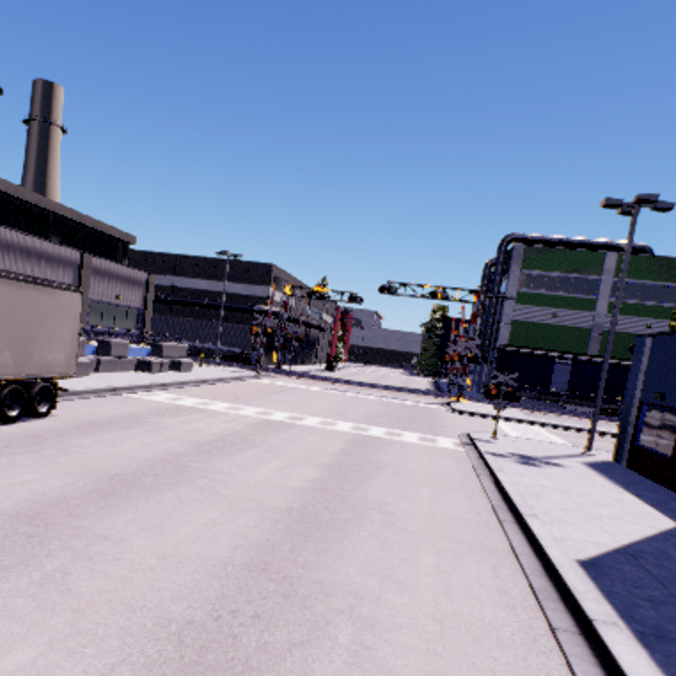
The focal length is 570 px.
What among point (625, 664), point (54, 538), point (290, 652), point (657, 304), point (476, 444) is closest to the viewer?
point (290, 652)

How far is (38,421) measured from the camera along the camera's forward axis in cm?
1548

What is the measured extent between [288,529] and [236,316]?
174ft

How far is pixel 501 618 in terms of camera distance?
7.22 meters

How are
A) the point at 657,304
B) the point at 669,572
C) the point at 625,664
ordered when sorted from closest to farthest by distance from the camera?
1. the point at 625,664
2. the point at 669,572
3. the point at 657,304

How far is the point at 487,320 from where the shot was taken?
58.3 metres

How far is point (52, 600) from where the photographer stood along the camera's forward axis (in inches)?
225

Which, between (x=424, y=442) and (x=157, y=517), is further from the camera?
(x=424, y=442)

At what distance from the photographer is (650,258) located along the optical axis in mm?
55783

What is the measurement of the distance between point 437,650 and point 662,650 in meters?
2.62

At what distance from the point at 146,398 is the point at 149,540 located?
16935 millimetres

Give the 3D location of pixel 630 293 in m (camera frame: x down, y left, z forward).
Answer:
(-3.53, -26.48, 55.96)

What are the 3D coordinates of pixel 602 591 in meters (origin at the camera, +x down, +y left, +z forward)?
(3.65, -3.73, 8.08)

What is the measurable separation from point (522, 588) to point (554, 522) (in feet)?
12.0

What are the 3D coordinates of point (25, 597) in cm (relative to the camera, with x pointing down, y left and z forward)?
(289, 348, 570)

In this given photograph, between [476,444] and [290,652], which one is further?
[476,444]

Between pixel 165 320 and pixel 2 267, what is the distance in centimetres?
3179

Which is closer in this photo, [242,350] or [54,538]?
[54,538]

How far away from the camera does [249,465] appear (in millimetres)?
13847

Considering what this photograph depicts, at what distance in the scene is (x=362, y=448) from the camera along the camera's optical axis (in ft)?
62.6

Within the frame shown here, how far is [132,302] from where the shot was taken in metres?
37.6

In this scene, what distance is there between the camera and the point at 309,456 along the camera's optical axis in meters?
16.2

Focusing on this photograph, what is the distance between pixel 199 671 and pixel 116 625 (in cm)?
117
